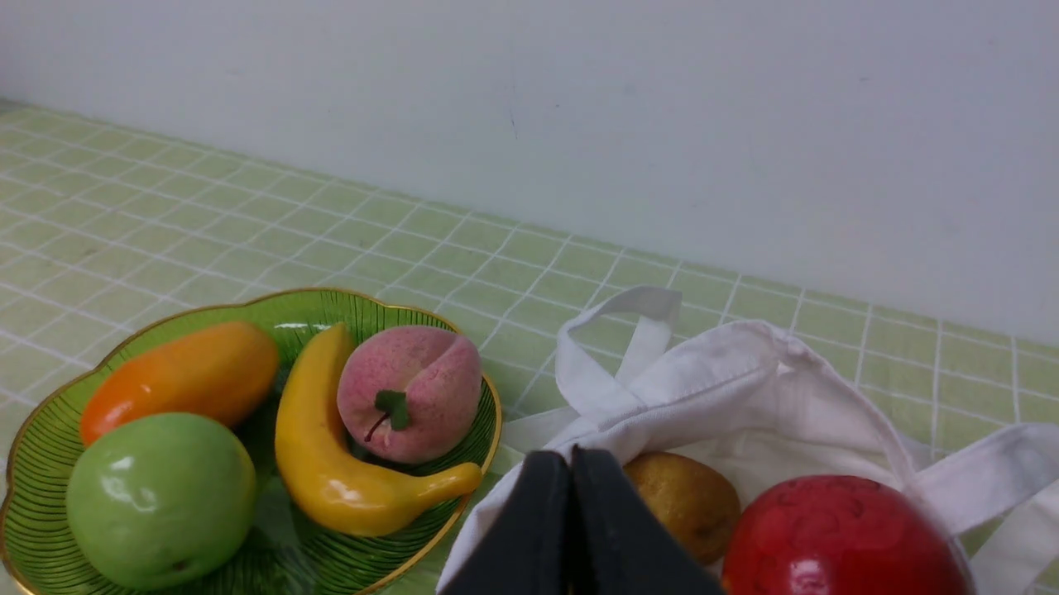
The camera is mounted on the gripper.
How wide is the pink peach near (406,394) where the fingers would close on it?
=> About 74 mm
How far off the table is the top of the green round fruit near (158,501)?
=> About 84 mm
